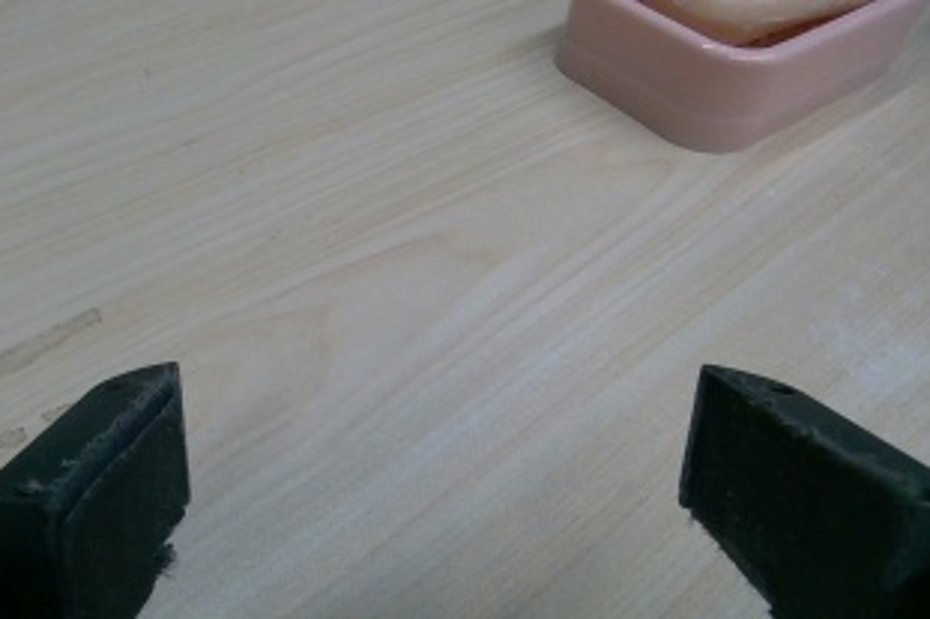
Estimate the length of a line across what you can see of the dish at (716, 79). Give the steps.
Real span ~ 12.6 cm
Edge pixels: (566, 76), (880, 76)
Span in the image = 880 - 566 = 314 px
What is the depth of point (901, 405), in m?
0.17
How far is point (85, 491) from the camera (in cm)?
6.8
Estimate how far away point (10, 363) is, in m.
0.17
